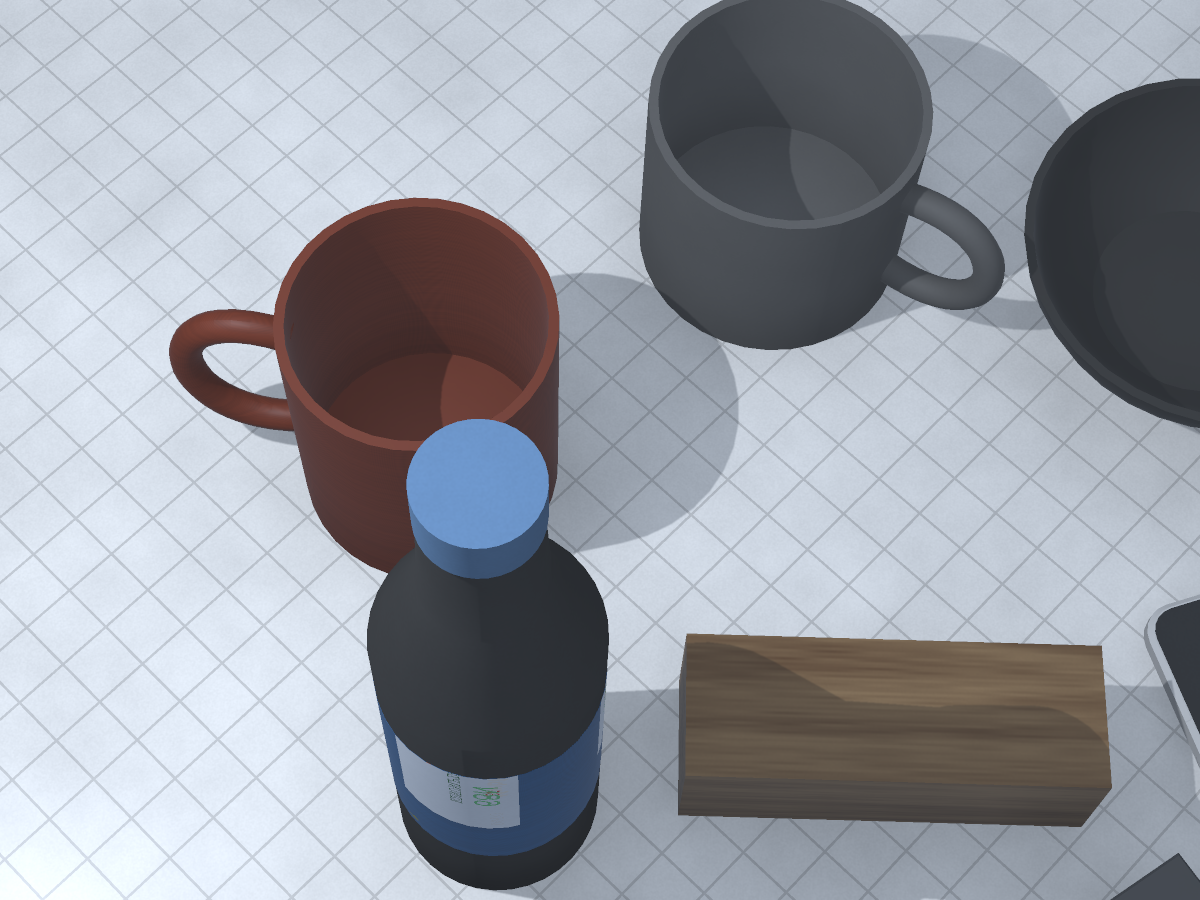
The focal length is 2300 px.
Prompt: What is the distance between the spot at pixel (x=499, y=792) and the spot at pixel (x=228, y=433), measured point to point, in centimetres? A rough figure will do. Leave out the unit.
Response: 20

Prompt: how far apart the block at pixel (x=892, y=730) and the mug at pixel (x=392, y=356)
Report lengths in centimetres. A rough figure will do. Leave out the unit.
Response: 21

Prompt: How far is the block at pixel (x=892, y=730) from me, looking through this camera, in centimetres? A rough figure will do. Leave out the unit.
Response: 66

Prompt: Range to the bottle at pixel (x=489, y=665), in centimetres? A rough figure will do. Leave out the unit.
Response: 53

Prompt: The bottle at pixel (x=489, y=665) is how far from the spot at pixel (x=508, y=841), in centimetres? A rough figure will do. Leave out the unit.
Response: 11

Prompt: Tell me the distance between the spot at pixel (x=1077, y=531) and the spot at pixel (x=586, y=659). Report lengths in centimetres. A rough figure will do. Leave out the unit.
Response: 24

